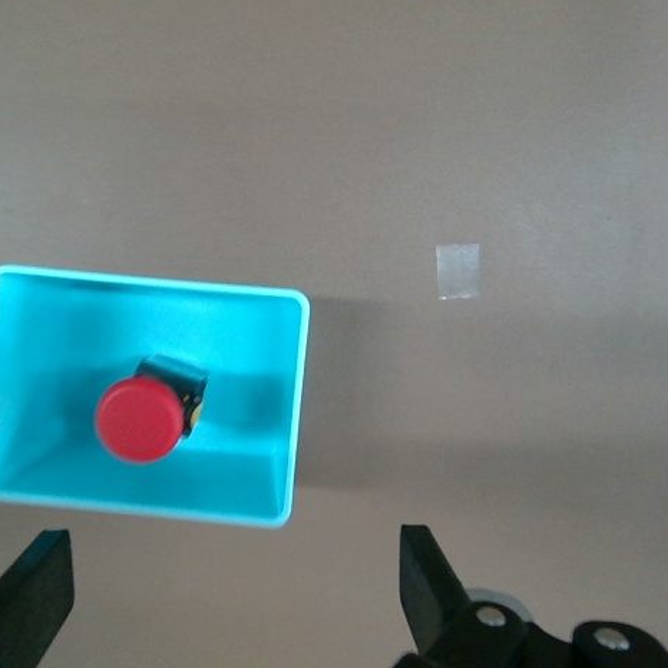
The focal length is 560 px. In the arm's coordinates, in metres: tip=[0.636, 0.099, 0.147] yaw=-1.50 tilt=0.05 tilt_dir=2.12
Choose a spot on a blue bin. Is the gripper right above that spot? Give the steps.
Blue bin: pixel (66, 334)
Where the gripper would land: (267, 408)
Error right in the picture ~ -0.114 m
Error up in the picture ~ 0.045 m
Picture right, in the arm's axes = (cos(yaw), sin(yaw)) = (cos(-1.50), sin(-1.50)) = (0.071, -0.997)
Picture up, in the arm's axes = (-sin(yaw), cos(yaw)) = (0.997, 0.071)
Move = error right * picture right + error up * picture up = -0.114 * (0.071, -0.997) + 0.045 * (0.997, 0.071) = (0.037, 0.117) m
New position = tip + move = (0.636, 0.099) + (0.037, 0.117) = (0.673, 0.216) m
Length of the move = sqrt(0.037**2 + 0.117**2) = 0.123 m
Lined up (within 0.02 m)? 0.123 >= 0.02, so no
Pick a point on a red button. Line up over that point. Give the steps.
Red button: pixel (141, 413)
Where the gripper would land: (267, 408)
Error right in the picture ~ -0.051 m
Error up in the picture ~ 0.018 m
Picture right, in the arm's axes = (cos(yaw), sin(yaw)) = (cos(-1.50), sin(-1.50)) = (0.071, -0.997)
Picture up, in the arm's axes = (-sin(yaw), cos(yaw)) = (0.997, 0.071)
Move = error right * picture right + error up * picture up = -0.051 * (0.071, -0.997) + 0.018 * (0.997, 0.071) = (0.014, 0.052) m
New position = tip + move = (0.636, 0.099) + (0.014, 0.052) = (0.650, 0.151) m
Length of the move = sqrt(0.014**2 + 0.052**2) = 0.054 m
Lined up before moving (within 0.02 m)? 0.054 >= 0.02, so no
